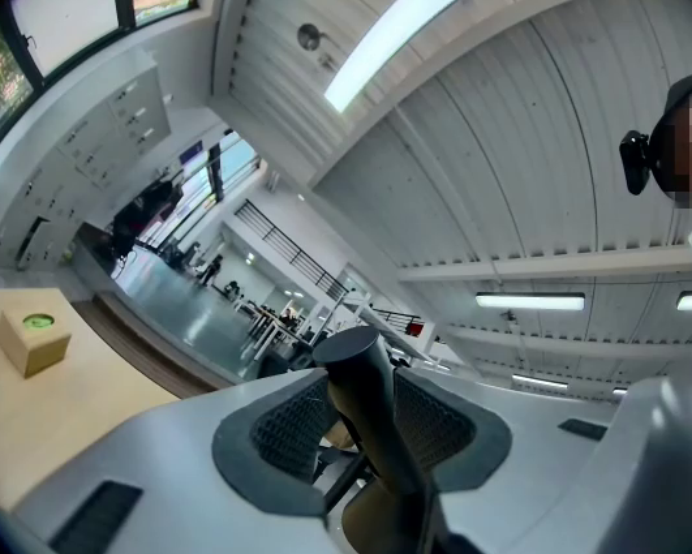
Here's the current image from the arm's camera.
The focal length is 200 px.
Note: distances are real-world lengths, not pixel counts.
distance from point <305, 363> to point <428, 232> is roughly 187 cm
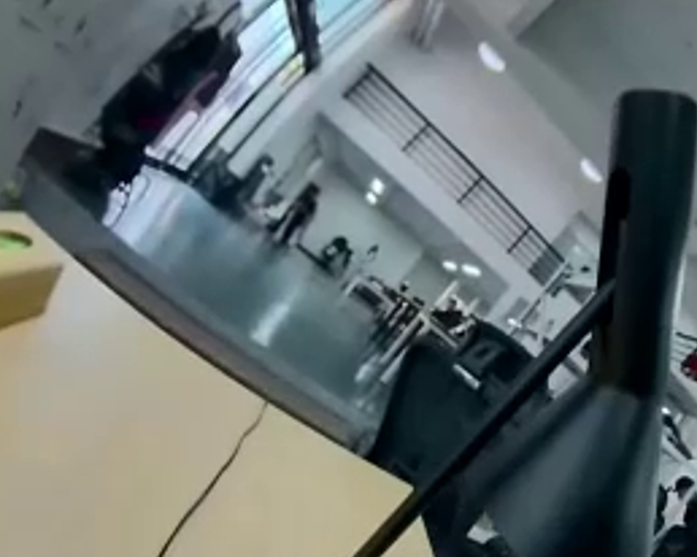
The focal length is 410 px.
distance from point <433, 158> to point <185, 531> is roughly 460 cm
